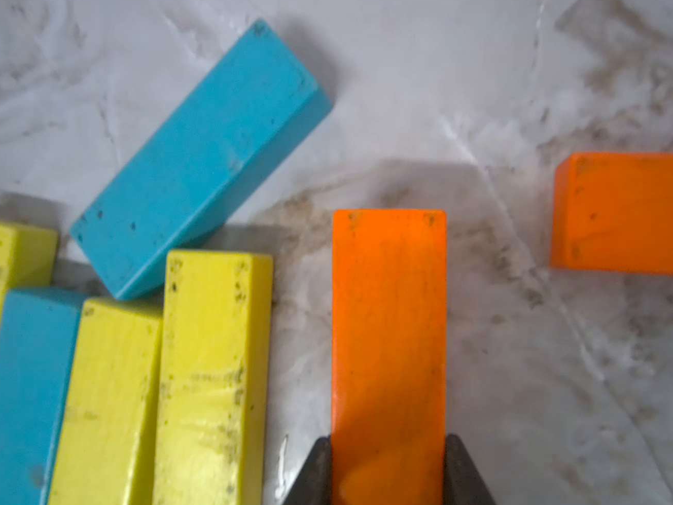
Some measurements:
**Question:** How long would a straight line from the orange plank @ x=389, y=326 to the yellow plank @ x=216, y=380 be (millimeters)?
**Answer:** 59

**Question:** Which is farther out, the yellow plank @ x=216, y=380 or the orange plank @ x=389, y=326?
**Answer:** yellow plank

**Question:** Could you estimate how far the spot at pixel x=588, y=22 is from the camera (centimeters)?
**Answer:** 9.5

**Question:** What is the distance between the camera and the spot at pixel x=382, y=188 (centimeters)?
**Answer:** 11.2

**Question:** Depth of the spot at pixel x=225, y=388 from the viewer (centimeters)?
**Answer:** 11.0

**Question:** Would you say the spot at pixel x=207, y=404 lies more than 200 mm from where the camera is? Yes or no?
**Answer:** no

